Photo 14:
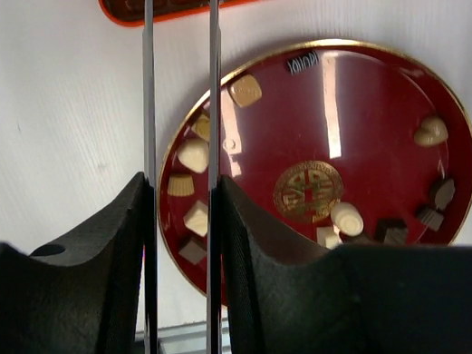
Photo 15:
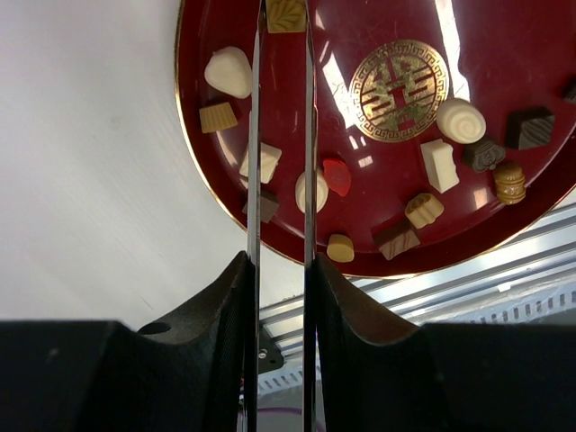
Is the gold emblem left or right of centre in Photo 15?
Right

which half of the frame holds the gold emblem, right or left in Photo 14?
Right

